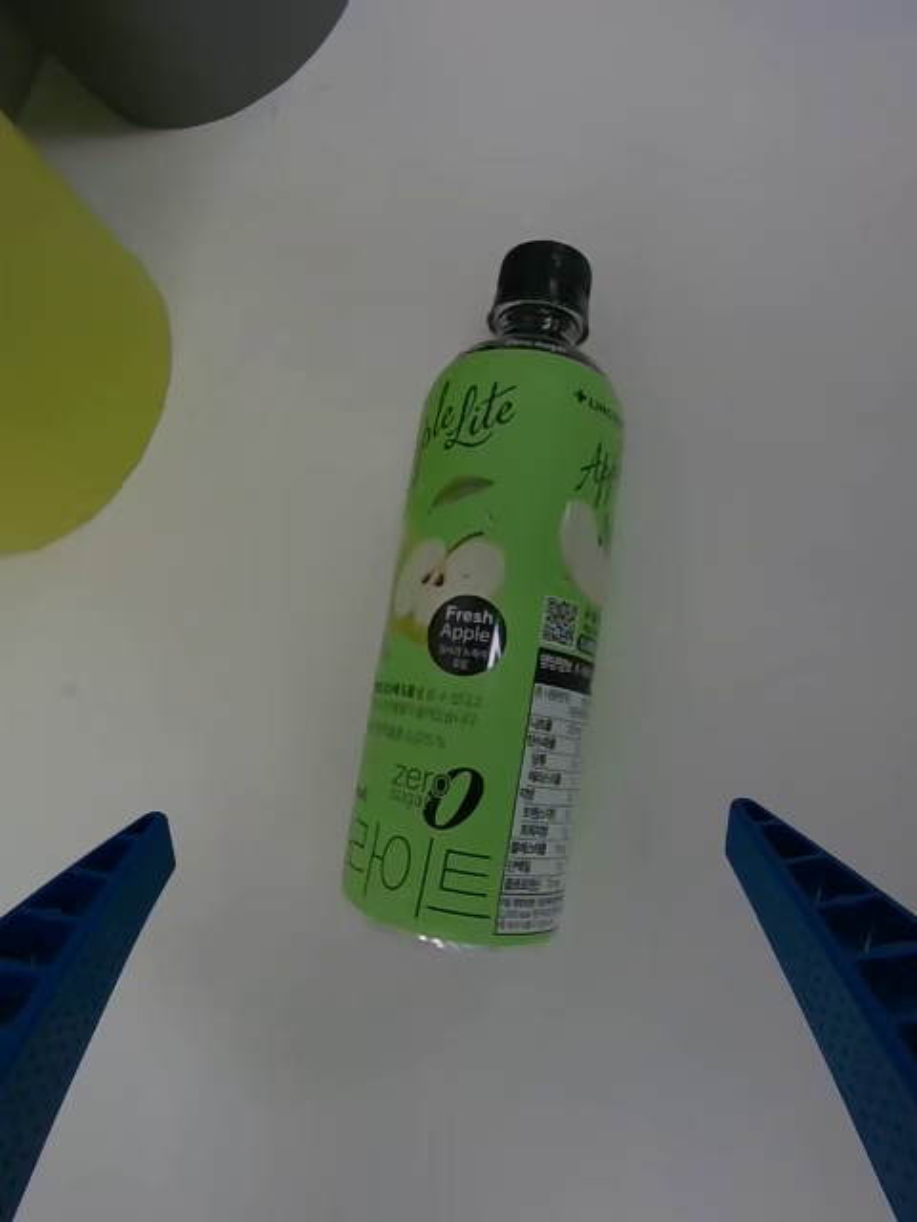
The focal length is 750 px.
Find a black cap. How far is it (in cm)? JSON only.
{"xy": [554, 273], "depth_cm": 22.9}
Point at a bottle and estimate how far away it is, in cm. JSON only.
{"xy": [469, 774], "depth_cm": 19.0}
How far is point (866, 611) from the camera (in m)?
0.223
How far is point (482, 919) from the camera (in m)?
0.186
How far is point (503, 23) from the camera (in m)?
0.306
